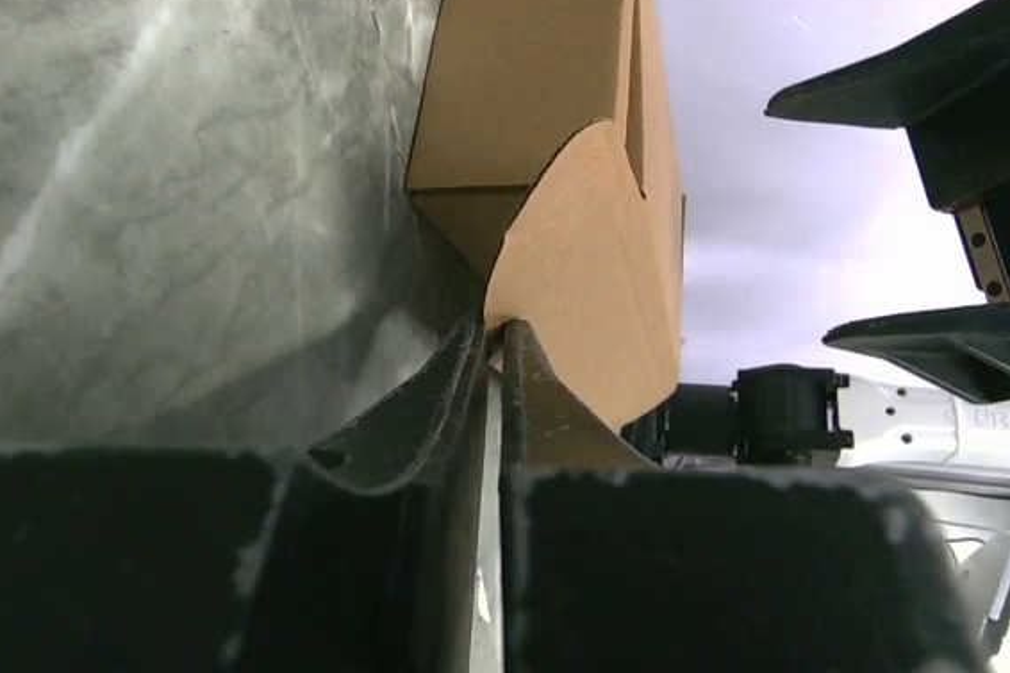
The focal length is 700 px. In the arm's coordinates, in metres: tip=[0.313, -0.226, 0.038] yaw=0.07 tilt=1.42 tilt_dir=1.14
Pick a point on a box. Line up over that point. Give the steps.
Box: pixel (555, 234)
Where the gripper would land: (377, 332)
Offset right in the image ≈ -0.009 m, ignoring height (the point only appears right of the landing spot because of the viewpoint)
Offset up in the image ≈ 0.019 m
Image right, in the arm's axes = (cos(yaw), sin(yaw)) = (cos(0.07), sin(0.07)) = (0.998, 0.070)
Image up, in the arm's axes = (-sin(yaw), cos(yaw)) = (-0.070, 0.998)
Move = offset right · image right + offset up · image up = -0.009 · (0.998, 0.070) + 0.019 · (-0.070, 0.998) = (-0.010, 0.018) m
Goal = tip + move = (0.313, -0.226) + (-0.010, 0.018) = (0.303, -0.208) m
Distance to move = √((-0.010)² + 0.018²) = 0.021 m
Lined up to begin with (within 0.02 m)? 0.021 ≥ 0.02, so no
